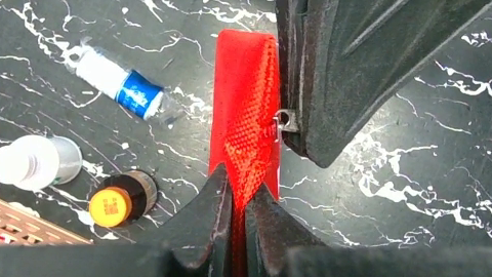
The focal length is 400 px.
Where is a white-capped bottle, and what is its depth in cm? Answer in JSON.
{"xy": [34, 160], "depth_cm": 31.2}
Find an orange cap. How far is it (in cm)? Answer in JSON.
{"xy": [118, 198], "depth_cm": 30.3}
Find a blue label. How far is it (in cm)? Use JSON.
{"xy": [123, 83], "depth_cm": 37.6}
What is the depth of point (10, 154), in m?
0.299
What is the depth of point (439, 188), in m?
0.413
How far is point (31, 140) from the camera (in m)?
0.329
